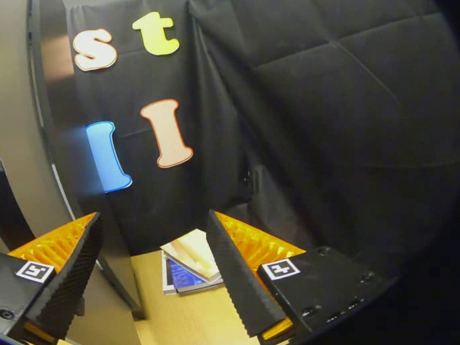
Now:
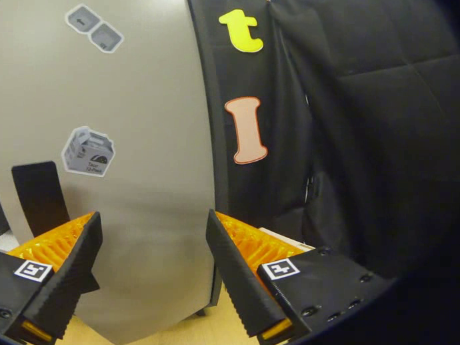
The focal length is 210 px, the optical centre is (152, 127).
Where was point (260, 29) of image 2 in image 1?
[177, 29]
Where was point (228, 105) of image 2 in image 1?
[143, 111]
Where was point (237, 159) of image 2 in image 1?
[160, 163]
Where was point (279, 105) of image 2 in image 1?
[202, 104]
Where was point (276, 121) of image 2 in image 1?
[201, 120]
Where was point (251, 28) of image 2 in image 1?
[166, 29]
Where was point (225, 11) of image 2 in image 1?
[139, 16]
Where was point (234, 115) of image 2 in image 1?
[151, 120]
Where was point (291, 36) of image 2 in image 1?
[208, 31]
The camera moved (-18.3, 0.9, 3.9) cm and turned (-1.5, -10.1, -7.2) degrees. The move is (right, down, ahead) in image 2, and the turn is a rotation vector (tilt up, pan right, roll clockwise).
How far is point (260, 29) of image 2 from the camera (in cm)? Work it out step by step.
Match in image 1: (177, 29)
Lens distortion: too large to triangulate
Depth by eye ≈ 85.2 cm
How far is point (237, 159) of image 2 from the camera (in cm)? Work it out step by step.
Match in image 1: (160, 163)
Lens distortion: too large to triangulate
Depth by eye ≈ 79.1 cm
